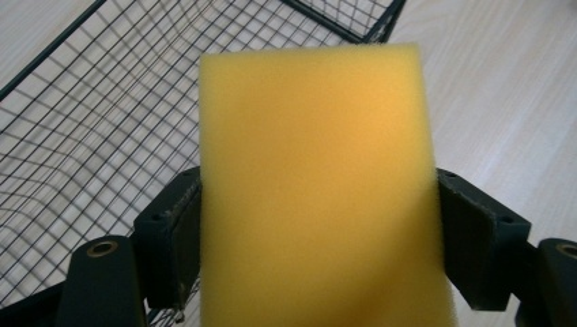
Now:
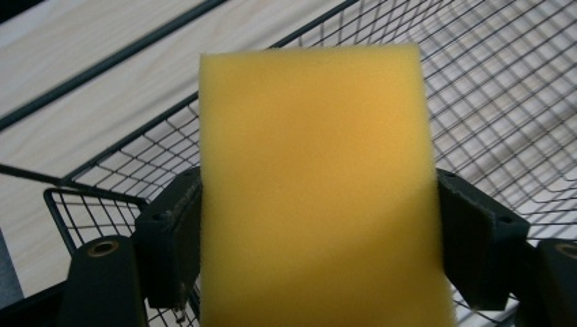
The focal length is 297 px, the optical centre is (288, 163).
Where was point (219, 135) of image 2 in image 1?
moved
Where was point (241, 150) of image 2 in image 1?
moved
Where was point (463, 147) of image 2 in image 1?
hidden
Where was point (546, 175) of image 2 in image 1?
hidden
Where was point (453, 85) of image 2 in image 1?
[189, 116]
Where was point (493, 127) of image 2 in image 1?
hidden
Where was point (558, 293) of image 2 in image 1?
on the gripper
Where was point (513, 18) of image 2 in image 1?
[229, 43]
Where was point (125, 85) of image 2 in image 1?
out of view
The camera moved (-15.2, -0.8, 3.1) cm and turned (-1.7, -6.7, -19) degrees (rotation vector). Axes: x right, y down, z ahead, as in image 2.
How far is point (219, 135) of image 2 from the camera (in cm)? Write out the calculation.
Match in image 1: it moved, so can't triangulate
Depth ≈ 8.3 cm
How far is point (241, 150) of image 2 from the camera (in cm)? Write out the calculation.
Match in image 1: it moved, so can't triangulate
Depth ≈ 8.2 cm
